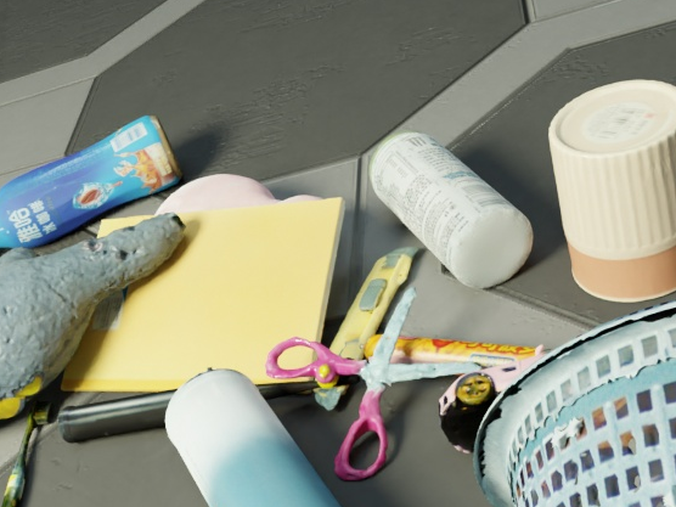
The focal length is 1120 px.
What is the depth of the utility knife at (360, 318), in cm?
75.2
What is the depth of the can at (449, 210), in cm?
77.4
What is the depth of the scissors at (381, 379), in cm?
67.9
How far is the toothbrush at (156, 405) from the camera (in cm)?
73.9
